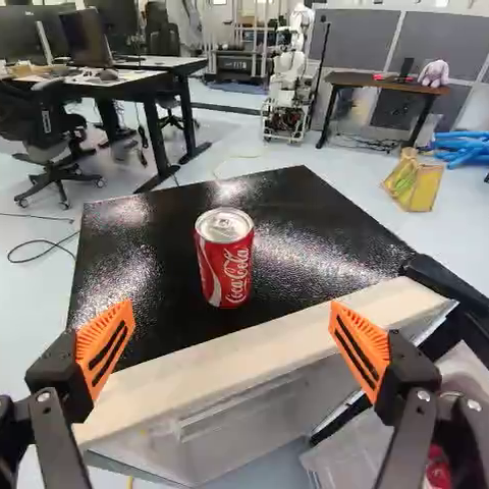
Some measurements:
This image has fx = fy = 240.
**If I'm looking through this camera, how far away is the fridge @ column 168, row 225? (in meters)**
Roughly 0.398 meters.

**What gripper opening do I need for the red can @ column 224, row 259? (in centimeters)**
Roughly 5.4 centimeters.

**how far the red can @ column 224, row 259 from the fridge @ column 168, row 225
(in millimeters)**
Roughly 201 millimeters.

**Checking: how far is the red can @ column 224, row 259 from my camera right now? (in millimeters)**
Roughly 230 millimeters.

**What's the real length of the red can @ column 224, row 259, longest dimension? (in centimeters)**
Roughly 11.5 centimeters.

